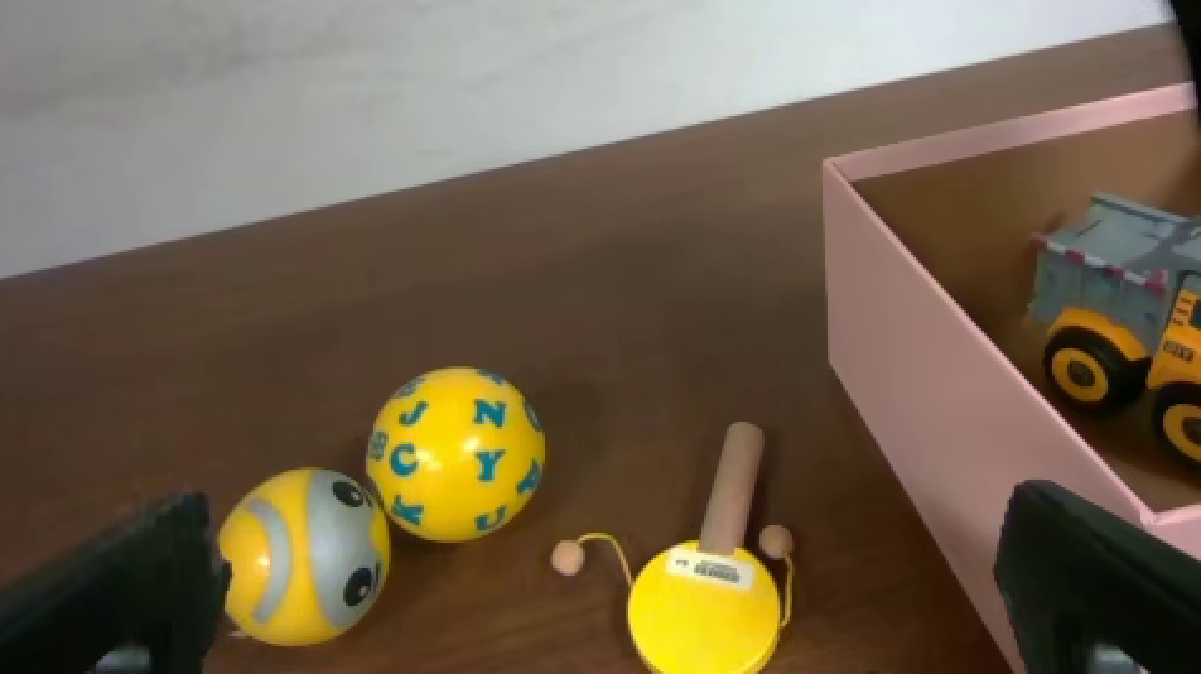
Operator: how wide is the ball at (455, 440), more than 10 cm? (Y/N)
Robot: N
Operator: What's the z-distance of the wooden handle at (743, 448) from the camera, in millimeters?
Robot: 314 mm
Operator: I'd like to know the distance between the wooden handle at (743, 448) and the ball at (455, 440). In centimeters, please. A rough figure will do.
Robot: 11 cm
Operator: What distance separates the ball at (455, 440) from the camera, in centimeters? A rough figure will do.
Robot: 28 cm
